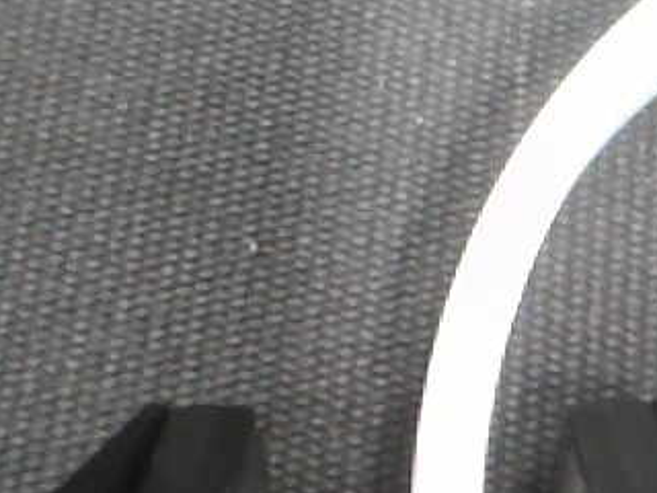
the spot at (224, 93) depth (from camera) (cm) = 14
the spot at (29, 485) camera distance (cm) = 13
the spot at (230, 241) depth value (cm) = 13
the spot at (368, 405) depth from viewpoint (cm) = 13
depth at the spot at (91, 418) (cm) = 13
